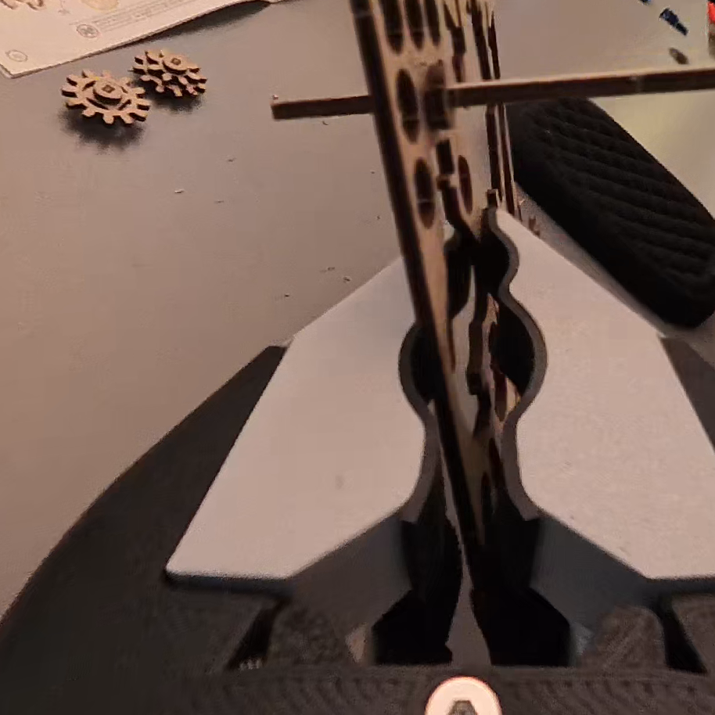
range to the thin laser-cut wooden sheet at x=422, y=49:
0.091 meters
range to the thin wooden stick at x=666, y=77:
0.082 meters
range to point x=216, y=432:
0.088 meters
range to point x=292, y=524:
0.075 meters
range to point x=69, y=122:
0.258 meters
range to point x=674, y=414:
0.077 meters
